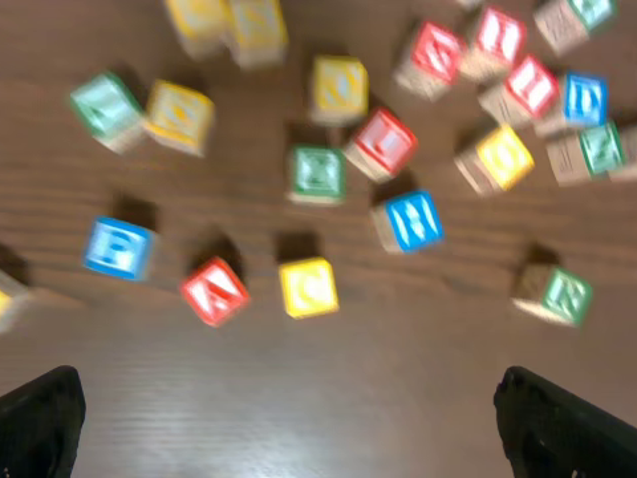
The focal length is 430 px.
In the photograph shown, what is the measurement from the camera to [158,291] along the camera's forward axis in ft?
0.889

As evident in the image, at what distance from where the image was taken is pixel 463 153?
315mm

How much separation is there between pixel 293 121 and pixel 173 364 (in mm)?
179

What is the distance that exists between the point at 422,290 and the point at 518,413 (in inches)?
8.77

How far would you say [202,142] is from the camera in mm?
269

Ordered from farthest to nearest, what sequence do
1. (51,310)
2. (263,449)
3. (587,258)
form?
(587,258) > (263,449) > (51,310)

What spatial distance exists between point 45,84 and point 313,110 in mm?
172

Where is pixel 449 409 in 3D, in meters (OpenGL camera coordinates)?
(0.091, -0.120, -0.309)

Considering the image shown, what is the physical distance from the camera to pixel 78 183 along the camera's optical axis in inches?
10.34

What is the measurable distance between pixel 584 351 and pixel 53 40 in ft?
1.398

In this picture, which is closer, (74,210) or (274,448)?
(74,210)

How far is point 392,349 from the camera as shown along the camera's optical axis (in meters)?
0.301

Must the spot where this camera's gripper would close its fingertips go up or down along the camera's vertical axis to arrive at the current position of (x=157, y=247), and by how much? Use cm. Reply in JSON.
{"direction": "up", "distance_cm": 2.8}

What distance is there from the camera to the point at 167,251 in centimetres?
27.3

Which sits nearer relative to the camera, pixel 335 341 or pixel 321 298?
pixel 321 298

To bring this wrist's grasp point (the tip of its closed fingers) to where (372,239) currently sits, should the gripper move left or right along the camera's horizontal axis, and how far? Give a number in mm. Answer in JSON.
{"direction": "right", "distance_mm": 45}

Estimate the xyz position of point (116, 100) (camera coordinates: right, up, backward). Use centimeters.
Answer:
(-11.6, 8.0, -23.9)

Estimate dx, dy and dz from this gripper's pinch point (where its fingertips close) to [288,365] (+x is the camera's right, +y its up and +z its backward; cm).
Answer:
(-1.2, -5.1, -19.2)

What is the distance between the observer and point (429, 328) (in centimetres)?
30.7

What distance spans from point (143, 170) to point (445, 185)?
20.6 centimetres

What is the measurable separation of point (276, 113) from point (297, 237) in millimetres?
84

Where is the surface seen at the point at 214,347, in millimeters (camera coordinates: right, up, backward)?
(-68, -71, -277)

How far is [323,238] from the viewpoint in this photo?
0.962 ft

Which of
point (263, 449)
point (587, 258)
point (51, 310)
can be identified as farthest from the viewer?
point (587, 258)

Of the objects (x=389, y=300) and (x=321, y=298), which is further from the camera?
(x=389, y=300)

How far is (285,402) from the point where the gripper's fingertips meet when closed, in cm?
20.6

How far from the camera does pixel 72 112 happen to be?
263 millimetres
